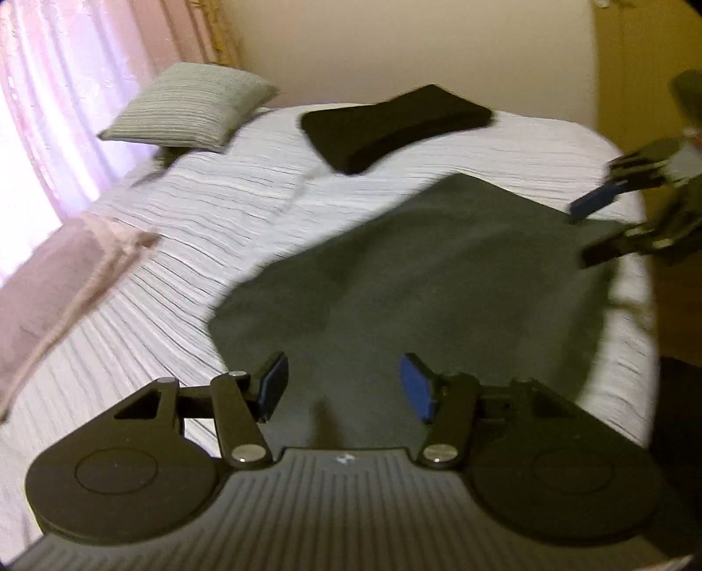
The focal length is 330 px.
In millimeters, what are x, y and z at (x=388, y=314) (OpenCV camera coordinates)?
(27, 22, 233)

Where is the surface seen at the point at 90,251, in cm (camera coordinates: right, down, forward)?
(-40.9, -5.0, 39.3)

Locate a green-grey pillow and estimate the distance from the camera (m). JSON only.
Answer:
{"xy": [189, 106], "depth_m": 0.649}

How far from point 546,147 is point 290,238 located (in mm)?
393

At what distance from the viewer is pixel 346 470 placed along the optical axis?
57 millimetres

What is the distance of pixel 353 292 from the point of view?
10.10 inches

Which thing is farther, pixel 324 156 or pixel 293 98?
pixel 293 98

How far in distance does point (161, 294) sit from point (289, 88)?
1790 millimetres

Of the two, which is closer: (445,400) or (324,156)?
(445,400)

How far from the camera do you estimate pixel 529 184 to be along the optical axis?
33.6 cm

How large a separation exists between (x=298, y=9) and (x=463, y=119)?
1450 mm

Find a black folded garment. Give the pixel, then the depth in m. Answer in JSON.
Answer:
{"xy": [395, 123], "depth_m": 0.516}

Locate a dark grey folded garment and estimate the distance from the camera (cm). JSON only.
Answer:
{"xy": [439, 272], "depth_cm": 23.9}

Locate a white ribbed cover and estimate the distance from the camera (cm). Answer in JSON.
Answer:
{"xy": [211, 229], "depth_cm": 45.6}

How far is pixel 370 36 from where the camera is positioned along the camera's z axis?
126.8 centimetres

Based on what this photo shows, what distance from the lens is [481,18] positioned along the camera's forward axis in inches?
38.27

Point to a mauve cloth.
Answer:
(57, 286)

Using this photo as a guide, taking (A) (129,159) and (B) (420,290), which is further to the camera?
(A) (129,159)

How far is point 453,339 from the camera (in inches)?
8.13

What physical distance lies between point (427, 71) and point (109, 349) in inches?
63.80

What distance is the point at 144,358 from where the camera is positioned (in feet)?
0.992

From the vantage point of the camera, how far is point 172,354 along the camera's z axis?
297 millimetres
